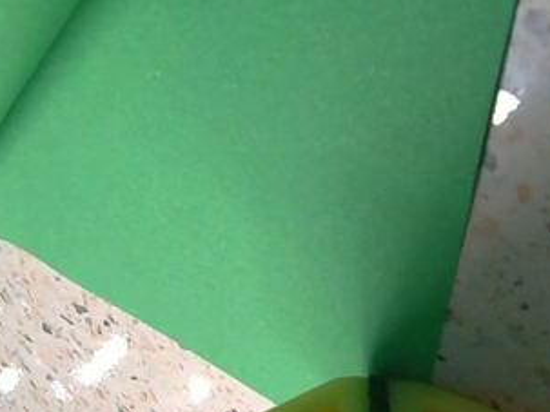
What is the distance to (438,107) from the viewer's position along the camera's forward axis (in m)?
0.067

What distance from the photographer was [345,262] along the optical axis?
0.281ft

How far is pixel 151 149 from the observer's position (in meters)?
0.099

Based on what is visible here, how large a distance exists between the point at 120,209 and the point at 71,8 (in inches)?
1.32

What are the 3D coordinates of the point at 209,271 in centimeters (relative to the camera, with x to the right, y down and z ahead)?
(-0.9, 0.9, 10.5)

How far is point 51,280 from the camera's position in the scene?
139 millimetres

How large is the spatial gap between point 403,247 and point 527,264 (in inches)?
0.57

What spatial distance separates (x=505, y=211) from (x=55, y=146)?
72 millimetres

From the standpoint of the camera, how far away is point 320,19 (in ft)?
0.231

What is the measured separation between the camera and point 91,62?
0.318 feet

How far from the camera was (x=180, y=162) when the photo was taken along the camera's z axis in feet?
0.316

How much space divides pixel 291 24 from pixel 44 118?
0.052m

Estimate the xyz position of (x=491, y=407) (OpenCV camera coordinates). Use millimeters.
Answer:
(26, 24, 83)

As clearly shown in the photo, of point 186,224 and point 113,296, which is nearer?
point 186,224

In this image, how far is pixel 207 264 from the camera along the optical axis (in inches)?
4.10

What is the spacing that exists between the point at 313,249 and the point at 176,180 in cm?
2.2

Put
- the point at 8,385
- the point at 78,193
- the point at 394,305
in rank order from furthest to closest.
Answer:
1. the point at 8,385
2. the point at 78,193
3. the point at 394,305

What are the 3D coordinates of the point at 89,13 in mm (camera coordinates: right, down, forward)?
(-23, -24, 92)

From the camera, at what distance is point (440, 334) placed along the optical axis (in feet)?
0.271

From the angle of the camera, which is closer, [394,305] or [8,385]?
[394,305]

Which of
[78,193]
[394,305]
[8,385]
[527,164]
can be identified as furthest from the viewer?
[8,385]

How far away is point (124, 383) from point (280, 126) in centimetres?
7.9

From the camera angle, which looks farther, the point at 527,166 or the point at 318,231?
the point at 318,231
